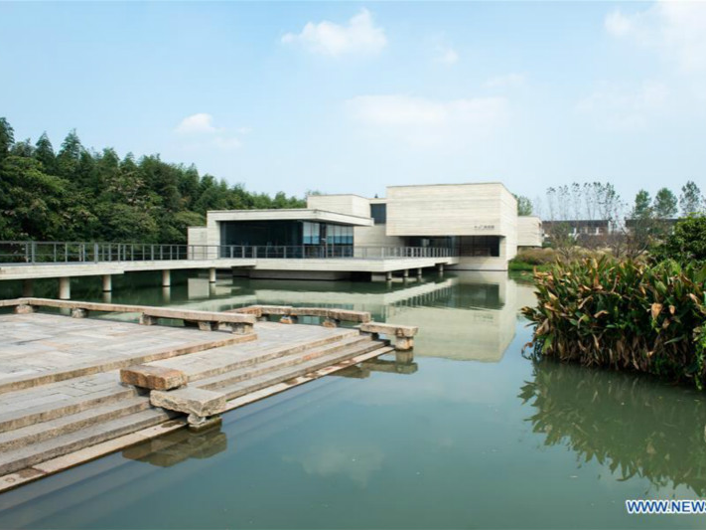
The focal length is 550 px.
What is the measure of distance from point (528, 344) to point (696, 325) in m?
2.93

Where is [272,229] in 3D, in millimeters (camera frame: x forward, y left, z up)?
(34188, 5009, 2232)

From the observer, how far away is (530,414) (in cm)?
663

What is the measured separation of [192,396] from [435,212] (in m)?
35.2

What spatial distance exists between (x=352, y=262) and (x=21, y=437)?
76.9 feet

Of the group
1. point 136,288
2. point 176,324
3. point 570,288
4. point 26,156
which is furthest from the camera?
point 26,156

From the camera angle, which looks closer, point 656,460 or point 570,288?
point 656,460

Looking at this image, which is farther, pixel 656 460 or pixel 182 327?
pixel 182 327

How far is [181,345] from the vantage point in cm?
819

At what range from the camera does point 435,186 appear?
39.8 metres

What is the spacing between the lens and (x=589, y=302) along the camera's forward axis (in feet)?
29.1

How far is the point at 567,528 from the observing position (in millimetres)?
3955

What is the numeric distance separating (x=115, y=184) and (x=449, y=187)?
972 inches

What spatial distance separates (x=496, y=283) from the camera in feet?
101

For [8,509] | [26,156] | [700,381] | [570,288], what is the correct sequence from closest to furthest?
1. [8,509]
2. [700,381]
3. [570,288]
4. [26,156]

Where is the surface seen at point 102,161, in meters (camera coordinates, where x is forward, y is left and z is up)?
(42.95, 19.43, 8.03)

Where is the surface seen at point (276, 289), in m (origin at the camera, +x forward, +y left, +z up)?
(25.31, 3.53, -1.15)

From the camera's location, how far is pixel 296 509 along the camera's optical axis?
165 inches

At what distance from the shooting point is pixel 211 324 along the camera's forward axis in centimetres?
1028

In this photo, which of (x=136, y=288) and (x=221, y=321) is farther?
(x=136, y=288)

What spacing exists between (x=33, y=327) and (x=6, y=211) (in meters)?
23.2

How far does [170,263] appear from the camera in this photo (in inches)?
1016

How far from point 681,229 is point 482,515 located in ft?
30.2
